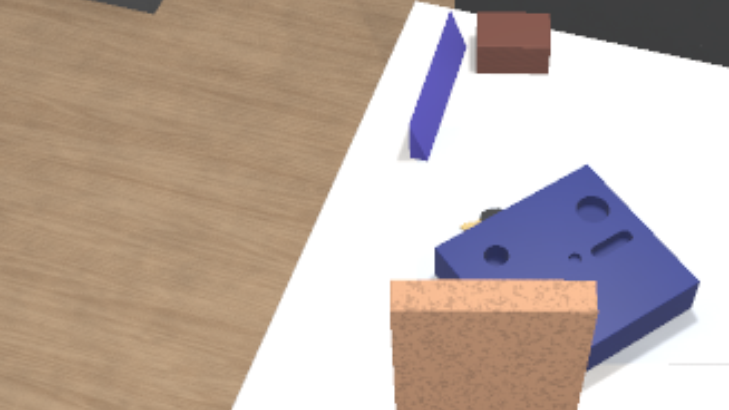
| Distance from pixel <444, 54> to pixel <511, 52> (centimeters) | 7 cm |
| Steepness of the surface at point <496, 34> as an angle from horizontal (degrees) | 1° |
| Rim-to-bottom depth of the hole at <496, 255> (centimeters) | 2 cm |
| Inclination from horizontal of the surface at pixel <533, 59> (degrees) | 89° |
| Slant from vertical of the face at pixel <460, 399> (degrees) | 0° |
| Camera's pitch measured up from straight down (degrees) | 38° |
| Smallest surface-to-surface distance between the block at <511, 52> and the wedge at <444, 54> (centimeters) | 1 cm |
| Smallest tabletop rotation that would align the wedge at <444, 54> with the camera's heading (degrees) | 20° |
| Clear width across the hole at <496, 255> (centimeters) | 2 cm |
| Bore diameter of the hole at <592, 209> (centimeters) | 3 cm |
